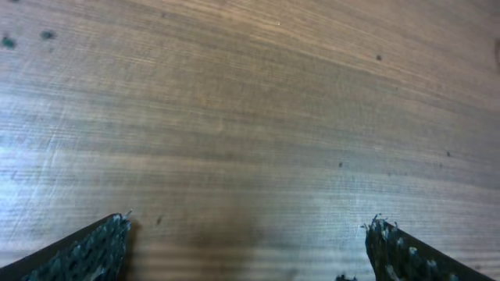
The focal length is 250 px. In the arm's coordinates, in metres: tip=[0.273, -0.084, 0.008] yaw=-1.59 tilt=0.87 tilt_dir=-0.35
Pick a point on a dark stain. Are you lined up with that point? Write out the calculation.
Dark stain: at (48, 34)
Spot straight below the gripper: (229, 231)
Error right in the image ≈ -0.090 m
Error up in the image ≈ 0.081 m
Image right, in the arm's axes = (cos(yaw), sin(yaw)) = (cos(-1.59), sin(-1.59)) = (-0.019, -1.000)
Image up, in the arm's axes = (-sin(yaw), cos(yaw)) = (1.000, -0.019)
Move = error right × image right + error up × image up = -0.090 × (-0.019, -1.000) + 0.081 × (1.000, -0.019) = (0.083, 0.088) m
Goal = tip + move = (0.273, -0.084) + (0.083, 0.088) = (0.356, 0.004) m
Distance to move = √(0.083² + 0.088²) = 0.121 m
Lined up (within 0.02 m)? 0.121 ≥ 0.02, so no
